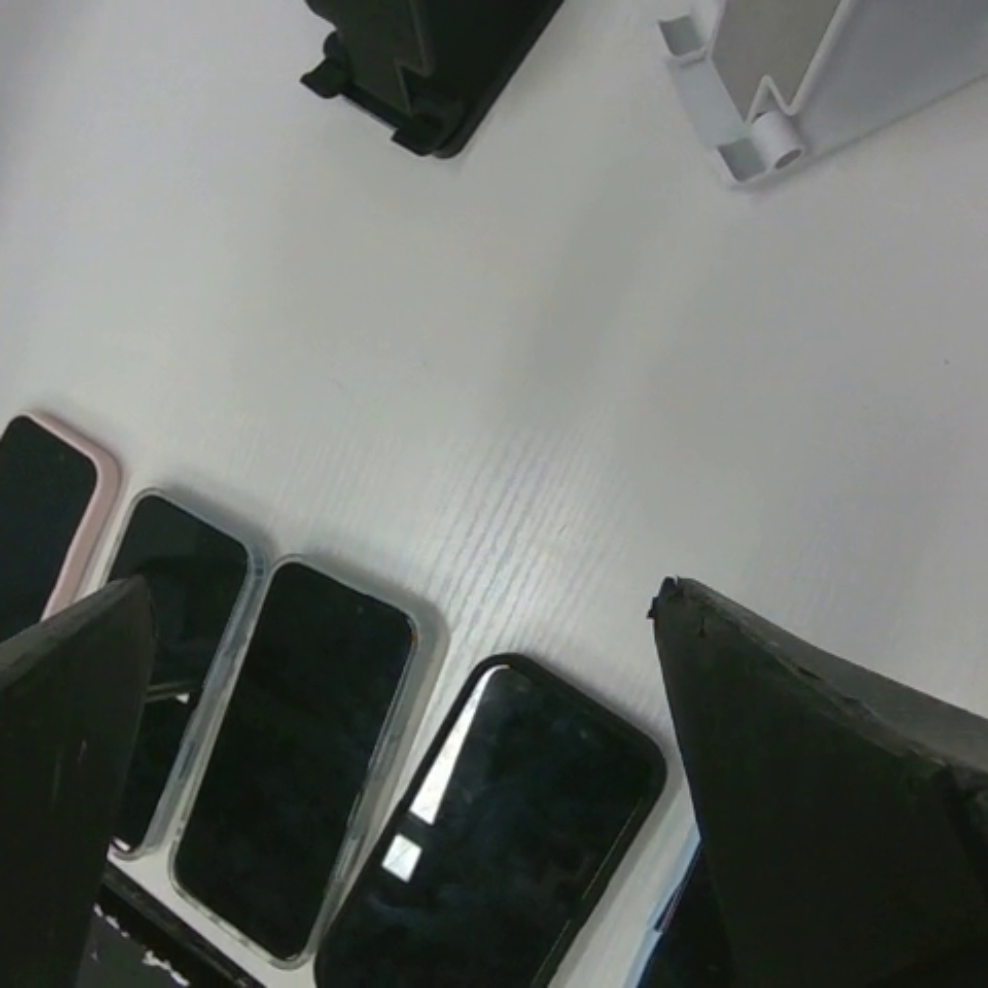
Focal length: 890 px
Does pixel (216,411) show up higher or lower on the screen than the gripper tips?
Higher.
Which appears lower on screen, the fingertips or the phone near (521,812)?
The phone near (521,812).
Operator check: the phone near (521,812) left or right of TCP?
right
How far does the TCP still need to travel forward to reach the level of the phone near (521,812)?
Roughly 2.8 centimeters.
